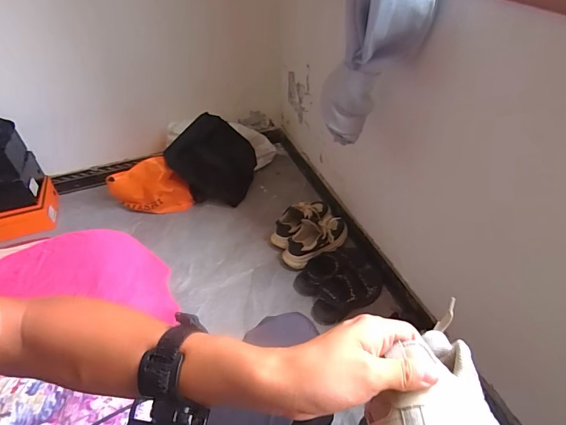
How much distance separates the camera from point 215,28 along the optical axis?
167.6 cm

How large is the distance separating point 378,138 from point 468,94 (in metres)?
0.40

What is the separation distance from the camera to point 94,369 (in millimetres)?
285

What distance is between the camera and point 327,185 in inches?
63.80

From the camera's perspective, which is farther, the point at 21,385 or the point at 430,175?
the point at 430,175

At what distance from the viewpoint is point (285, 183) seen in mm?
1820

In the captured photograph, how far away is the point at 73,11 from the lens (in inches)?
65.07

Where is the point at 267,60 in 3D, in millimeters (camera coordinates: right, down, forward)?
(-76, -763, 1798)

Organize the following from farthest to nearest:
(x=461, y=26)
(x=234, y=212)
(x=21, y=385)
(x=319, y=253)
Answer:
(x=234, y=212) > (x=319, y=253) > (x=461, y=26) > (x=21, y=385)

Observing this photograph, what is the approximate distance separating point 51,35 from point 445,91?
5.883ft

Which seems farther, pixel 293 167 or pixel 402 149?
pixel 293 167

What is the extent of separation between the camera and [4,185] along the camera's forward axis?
5.265 feet

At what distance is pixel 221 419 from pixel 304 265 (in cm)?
94.5

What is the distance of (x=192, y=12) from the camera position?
1.59 meters

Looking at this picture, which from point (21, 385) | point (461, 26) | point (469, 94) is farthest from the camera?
point (469, 94)

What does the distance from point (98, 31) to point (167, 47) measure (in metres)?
0.30

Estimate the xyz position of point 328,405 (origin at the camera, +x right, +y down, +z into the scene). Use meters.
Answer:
(0.029, 0.124, 0.224)

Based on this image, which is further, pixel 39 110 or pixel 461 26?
pixel 39 110

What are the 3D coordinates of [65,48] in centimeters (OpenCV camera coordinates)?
(-105.0, -79.4, 177.8)

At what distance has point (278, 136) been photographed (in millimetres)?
2111

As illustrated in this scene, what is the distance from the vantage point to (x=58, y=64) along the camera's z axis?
187.7 cm

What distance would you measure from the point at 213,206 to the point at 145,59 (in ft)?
2.85

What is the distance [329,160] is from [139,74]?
1.18 m
